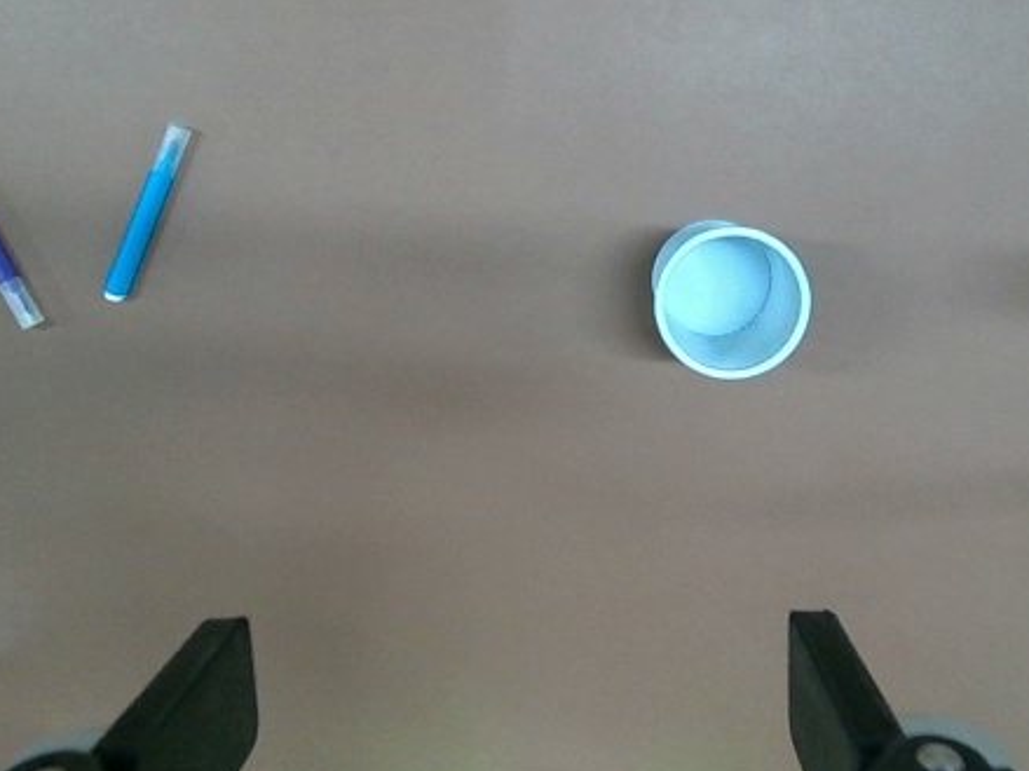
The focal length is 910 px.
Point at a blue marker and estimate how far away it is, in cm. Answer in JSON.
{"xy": [167, 165], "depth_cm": 61.0}
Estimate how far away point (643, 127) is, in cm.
60.1
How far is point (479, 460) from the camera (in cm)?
65.1
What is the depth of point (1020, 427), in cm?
63.2
